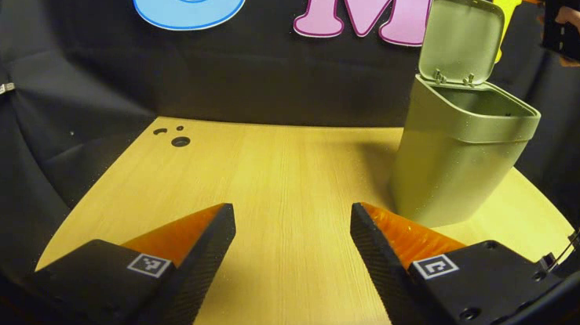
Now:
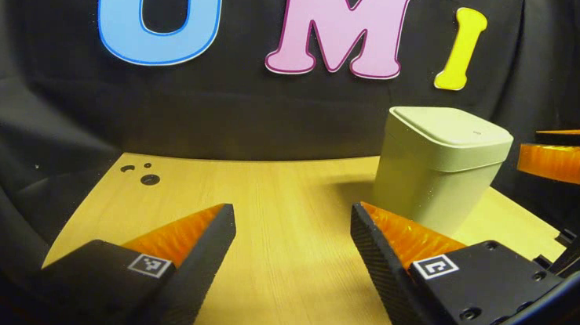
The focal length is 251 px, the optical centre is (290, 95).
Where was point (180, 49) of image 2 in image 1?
[210, 14]
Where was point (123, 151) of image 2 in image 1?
[157, 115]
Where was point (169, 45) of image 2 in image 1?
[201, 10]
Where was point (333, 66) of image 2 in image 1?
[361, 30]
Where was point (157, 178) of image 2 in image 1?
[187, 140]
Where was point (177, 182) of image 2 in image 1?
[207, 144]
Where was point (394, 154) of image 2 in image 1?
[417, 121]
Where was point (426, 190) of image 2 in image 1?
[444, 159]
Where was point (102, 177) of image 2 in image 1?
[134, 140]
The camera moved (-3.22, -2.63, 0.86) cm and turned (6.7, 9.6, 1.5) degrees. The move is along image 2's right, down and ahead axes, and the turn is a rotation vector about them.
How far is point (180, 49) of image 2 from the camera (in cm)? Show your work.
In image 1: (210, 14)
Lens distortion: too large to triangulate
Depth by eye ≈ 48.0 cm
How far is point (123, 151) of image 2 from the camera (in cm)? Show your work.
In image 1: (157, 115)
Lens distortion: too large to triangulate
Depth by eye ≈ 62.2 cm
